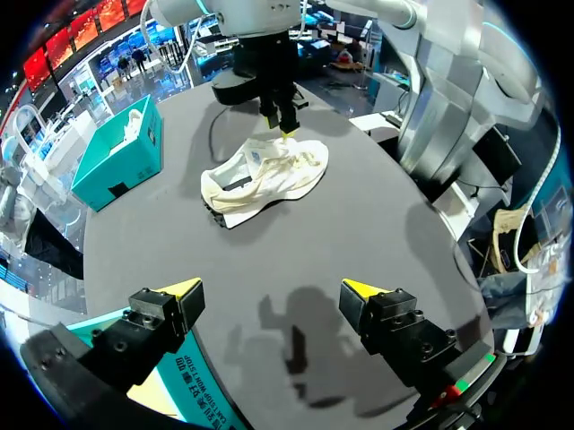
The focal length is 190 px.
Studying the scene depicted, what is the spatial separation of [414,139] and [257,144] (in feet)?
2.132

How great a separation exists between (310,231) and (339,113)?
1.493 feet

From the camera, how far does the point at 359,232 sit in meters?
0.359

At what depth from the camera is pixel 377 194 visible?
400 mm

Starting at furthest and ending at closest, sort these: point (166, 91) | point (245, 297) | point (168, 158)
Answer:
point (166, 91) > point (168, 158) > point (245, 297)

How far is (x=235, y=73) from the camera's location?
190 mm

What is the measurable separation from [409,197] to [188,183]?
1.827 ft

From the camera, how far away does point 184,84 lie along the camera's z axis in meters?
2.102

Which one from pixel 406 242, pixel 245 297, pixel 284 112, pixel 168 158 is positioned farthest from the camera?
pixel 168 158

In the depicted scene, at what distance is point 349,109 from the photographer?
6.293 feet

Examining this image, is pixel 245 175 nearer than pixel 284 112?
No

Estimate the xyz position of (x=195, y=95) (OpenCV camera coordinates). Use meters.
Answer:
(-0.418, -0.579, 0.720)

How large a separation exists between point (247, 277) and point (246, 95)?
28.9 cm

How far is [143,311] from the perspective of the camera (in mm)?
57

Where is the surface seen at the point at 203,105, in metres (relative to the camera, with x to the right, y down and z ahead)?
(-0.325, -0.456, 0.648)

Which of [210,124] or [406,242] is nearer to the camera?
[406,242]

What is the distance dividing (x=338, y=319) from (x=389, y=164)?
16.17 inches

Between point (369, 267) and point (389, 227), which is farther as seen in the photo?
point (389, 227)

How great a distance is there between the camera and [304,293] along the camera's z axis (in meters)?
0.308

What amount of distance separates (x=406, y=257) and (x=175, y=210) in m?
0.526

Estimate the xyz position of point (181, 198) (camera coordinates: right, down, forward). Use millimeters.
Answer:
(-242, -39, 417)

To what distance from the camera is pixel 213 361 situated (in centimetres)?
24.6

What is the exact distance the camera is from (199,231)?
372mm
